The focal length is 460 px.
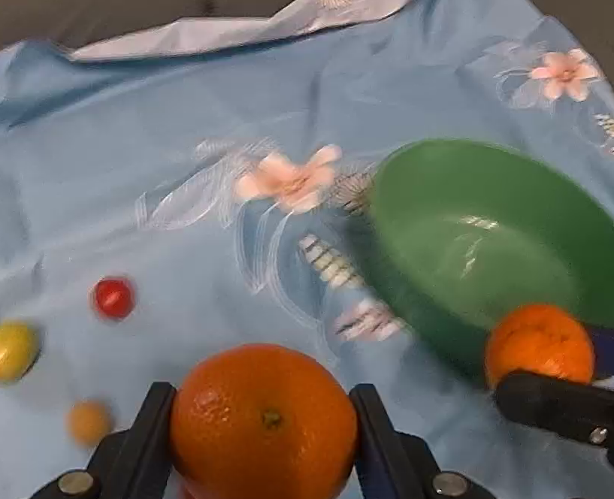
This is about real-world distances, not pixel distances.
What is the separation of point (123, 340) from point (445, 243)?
25.7 cm

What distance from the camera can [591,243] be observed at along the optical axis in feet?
1.06

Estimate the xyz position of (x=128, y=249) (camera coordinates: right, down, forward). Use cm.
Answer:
(-13.1, -0.1, 32.2)

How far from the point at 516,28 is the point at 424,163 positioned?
1.761 feet

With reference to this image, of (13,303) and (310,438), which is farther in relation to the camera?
(13,303)

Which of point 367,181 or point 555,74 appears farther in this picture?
point 555,74

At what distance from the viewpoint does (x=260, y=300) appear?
31.7cm

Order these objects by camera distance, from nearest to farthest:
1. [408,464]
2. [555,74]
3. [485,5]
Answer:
[408,464], [555,74], [485,5]

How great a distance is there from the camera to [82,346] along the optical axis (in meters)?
0.28

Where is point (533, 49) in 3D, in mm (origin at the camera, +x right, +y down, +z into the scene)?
(391, -344, 666)

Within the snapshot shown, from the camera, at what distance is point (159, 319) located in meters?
0.30

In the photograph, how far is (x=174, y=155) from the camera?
42.4cm

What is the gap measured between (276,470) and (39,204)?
359mm

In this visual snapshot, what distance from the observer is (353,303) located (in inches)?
11.23

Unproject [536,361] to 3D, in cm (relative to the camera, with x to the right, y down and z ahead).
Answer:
(7.6, 3.5, 13.5)

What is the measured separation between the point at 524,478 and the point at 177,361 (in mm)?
224

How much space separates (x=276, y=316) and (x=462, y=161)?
0.653 ft

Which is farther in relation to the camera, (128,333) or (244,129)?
(244,129)

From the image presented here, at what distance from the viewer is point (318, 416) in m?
0.09

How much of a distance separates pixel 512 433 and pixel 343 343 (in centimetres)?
12.2

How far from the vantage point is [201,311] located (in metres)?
0.31

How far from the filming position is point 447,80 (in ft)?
2.15

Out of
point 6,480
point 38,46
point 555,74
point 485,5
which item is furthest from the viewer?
point 485,5
